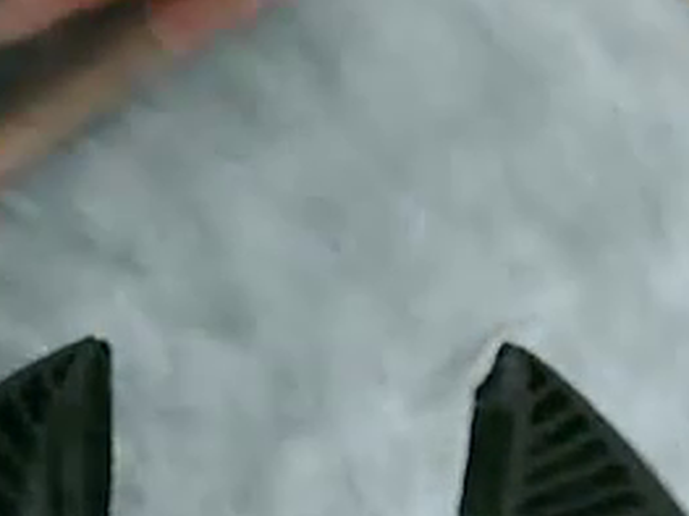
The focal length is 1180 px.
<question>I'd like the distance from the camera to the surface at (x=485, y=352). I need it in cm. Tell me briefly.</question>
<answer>Roughly 20.4 centimeters from the viewpoint.</answer>
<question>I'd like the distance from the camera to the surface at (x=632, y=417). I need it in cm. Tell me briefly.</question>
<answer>Roughly 21.1 centimeters from the viewpoint.</answer>
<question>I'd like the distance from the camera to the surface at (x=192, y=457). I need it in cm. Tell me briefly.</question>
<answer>Roughly 19.2 centimeters from the viewpoint.</answer>
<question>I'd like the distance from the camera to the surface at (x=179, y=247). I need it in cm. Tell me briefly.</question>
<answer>Roughly 19.1 centimeters from the viewpoint.</answer>
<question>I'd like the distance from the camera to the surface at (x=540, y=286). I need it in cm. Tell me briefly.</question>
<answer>Roughly 20.7 centimeters from the viewpoint.</answer>
